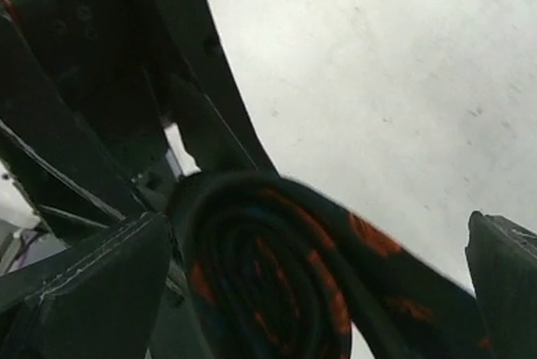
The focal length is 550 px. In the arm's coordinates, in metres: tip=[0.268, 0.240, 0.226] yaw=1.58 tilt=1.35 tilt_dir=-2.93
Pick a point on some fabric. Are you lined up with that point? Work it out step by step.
Fabric: pixel (287, 269)
Going straight down, the gripper lands at: (376, 226)
Error right in the picture ≈ -0.027 m
Error up in the picture ≈ -0.012 m
Picture right, in the arm's axes = (cos(yaw), sin(yaw)) = (cos(1.58), sin(1.58)) = (-0.009, 1.000)
Picture up, in the arm's axes = (-sin(yaw), cos(yaw)) = (-1.000, -0.009)
Move = error right · picture right + error up · picture up = -0.027 · (-0.009, 1.000) + (-0.012) · (-1.000, -0.009) = (0.012, -0.027) m
New position = tip + move = (0.268, 0.240) + (0.012, -0.027) = (0.280, 0.213) m
Distance to move = √(0.012² + (-0.027)²) = 0.030 m
Lined up (within 0.02 m)? 0.030 ≥ 0.02, so no
